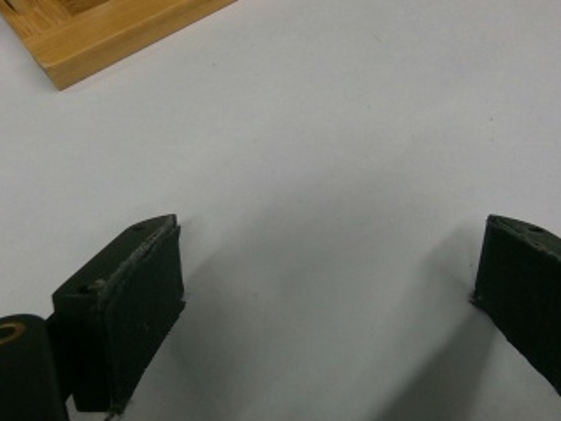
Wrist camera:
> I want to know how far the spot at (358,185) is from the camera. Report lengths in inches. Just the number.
4.8
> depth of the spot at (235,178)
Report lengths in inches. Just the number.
4.9
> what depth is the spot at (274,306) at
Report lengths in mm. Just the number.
106
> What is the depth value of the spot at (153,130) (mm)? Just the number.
134
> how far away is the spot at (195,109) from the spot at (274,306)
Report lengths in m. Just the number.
0.076
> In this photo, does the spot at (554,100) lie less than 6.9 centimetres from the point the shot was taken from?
no
